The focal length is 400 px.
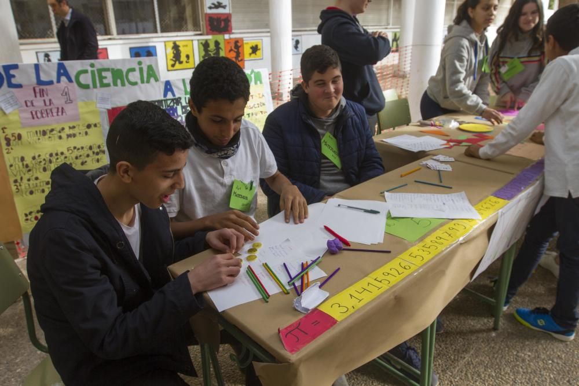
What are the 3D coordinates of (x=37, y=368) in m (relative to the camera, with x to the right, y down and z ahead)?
(-0.74, 0.52, 1.17)

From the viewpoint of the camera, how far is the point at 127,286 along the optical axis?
1033 mm

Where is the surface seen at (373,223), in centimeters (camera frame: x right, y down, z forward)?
(28, 10, 132)

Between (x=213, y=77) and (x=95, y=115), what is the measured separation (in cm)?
153

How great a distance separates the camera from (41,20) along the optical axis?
4895 mm

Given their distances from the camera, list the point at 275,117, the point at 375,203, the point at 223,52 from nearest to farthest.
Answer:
the point at 375,203 → the point at 275,117 → the point at 223,52

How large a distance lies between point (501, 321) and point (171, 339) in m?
1.61

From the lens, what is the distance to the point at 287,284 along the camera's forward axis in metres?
1.01

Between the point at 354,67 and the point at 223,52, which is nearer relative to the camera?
the point at 354,67

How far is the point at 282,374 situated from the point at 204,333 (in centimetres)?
38

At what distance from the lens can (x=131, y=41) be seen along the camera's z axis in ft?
18.2

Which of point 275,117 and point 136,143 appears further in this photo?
point 275,117

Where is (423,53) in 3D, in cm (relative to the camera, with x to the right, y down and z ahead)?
(167, -174, 495)

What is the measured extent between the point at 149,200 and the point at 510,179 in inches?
58.2

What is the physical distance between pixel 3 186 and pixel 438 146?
2.44m

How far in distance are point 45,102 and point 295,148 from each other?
1514 mm

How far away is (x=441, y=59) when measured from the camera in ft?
8.98

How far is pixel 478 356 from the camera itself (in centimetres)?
175

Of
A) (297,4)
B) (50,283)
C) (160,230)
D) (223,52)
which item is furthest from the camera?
(297,4)

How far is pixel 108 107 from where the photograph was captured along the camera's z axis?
249cm

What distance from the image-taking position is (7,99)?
2.14 metres

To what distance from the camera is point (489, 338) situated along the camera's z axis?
1.85m
